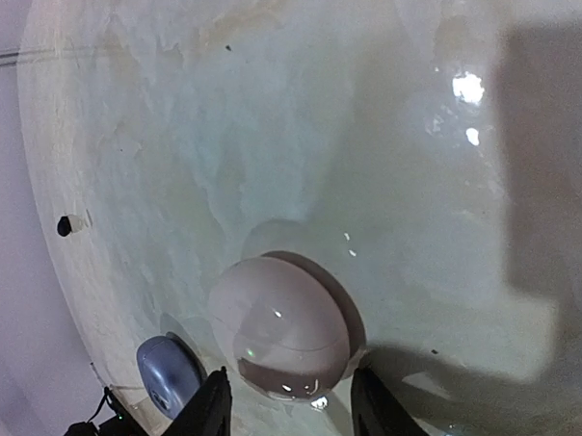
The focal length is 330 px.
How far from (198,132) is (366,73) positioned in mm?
68

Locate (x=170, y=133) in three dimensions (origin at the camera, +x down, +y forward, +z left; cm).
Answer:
(-3.5, 12.5, 4.9)

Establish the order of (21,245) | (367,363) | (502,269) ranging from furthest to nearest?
(21,245), (367,363), (502,269)

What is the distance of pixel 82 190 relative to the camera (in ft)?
0.769

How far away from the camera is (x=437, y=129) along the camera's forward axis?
63 millimetres

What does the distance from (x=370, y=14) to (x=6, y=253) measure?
761 millimetres

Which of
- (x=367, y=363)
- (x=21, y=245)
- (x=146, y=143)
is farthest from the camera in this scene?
(x=21, y=245)

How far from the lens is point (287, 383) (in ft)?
0.286

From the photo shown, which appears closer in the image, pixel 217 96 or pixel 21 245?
pixel 217 96

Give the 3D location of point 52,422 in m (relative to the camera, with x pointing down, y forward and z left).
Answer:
(0.506, 0.550, 0.586)

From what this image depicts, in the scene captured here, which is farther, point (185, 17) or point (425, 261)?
point (185, 17)

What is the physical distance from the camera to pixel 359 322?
0.298ft

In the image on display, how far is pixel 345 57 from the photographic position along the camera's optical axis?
0.071 m

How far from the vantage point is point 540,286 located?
0.056 m

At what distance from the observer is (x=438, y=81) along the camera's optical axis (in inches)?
2.35

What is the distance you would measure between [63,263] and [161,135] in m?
0.435

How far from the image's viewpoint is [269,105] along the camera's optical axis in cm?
9.0

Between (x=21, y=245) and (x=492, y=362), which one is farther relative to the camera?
(x=21, y=245)

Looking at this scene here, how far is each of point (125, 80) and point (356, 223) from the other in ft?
0.441

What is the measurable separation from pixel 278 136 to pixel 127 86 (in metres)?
0.101

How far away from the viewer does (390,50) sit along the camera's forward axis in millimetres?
64

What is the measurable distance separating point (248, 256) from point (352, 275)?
0.041 m

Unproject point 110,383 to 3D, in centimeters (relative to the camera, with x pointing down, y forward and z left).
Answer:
(31.8, 50.9, 34.5)
